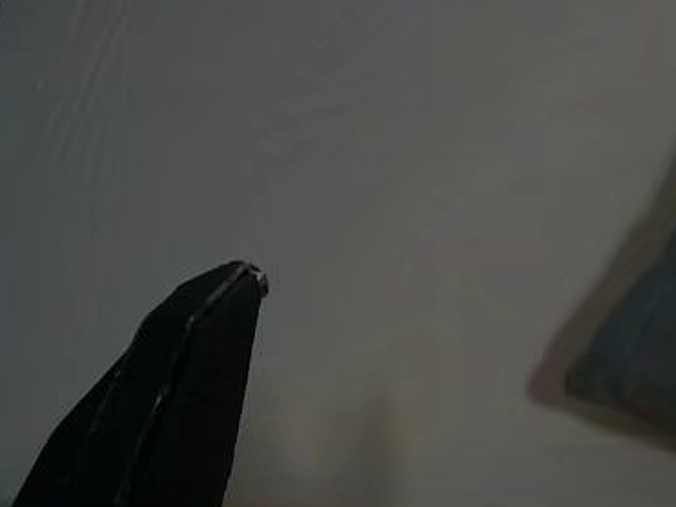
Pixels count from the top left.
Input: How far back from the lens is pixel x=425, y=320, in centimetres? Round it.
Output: around 37 centimetres
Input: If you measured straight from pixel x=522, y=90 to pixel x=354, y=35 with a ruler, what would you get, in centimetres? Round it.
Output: around 12 centimetres
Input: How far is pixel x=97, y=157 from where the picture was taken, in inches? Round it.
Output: around 20 inches
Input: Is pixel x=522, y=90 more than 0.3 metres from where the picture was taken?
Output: yes
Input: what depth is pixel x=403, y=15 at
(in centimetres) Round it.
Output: around 46 centimetres
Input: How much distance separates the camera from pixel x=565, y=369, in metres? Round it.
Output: around 0.33 metres
